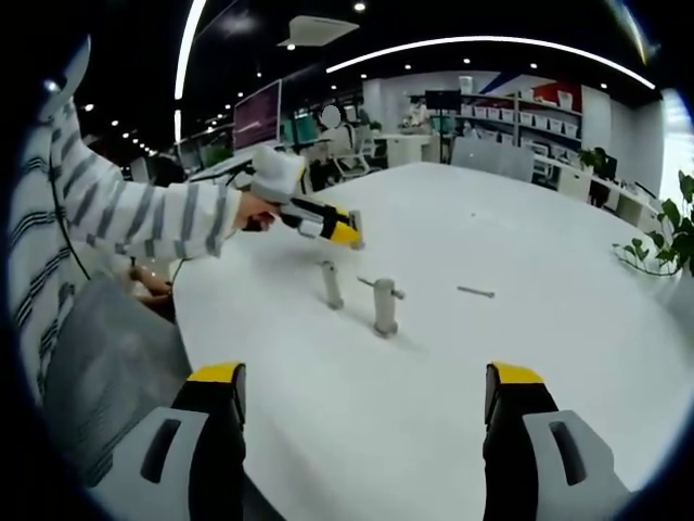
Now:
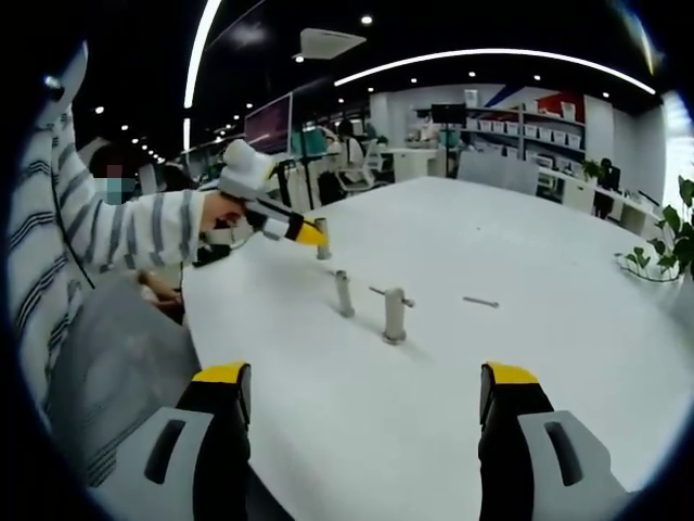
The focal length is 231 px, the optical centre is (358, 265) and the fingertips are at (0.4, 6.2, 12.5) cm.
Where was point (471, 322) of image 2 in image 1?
[465, 313]
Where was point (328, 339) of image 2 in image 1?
[317, 332]
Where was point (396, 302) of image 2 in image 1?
[386, 293]
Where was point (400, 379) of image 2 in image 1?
[392, 374]
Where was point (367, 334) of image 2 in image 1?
[357, 327]
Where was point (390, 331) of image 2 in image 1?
[381, 323]
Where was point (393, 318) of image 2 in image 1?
[383, 310]
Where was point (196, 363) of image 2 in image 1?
[186, 360]
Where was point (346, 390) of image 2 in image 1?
[336, 386]
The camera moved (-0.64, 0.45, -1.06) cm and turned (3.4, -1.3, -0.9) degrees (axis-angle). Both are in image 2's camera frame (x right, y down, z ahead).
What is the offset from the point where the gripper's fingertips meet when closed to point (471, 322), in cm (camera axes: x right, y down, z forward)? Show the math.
Match in image 1: (465, 313)
Lens distortion: too large to triangulate
Depth ~ 25.4 cm
Right of the camera ~ 13.9 cm
Down from the camera ~ 6.9 cm
Offset = (right, down, depth) - fingertips = (13.9, 6.9, 25.4) - (0.4, 6.2, 12.5) = (13.5, 0.7, 12.9) cm
Is that point where the fingertips would close? no
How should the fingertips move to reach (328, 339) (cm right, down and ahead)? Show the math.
Match in image 1: (317, 332)
Lens distortion: small
Corrected for the turn = (317, 332) rotated by (-3.4, 1.3, 0.9) degrees = (320, 346)
Parallax in x = 320 - 328 = -8 px, too small to triangulate
Depth ~ 25.8 cm
Right of the camera ~ -3.5 cm
Down from the camera ~ 8.6 cm
Offset = (right, down, depth) - fingertips = (-3.5, 8.6, 25.8) - (0.4, 6.2, 12.5) = (-3.9, 2.4, 13.3) cm
Is that point where the fingertips would close? no
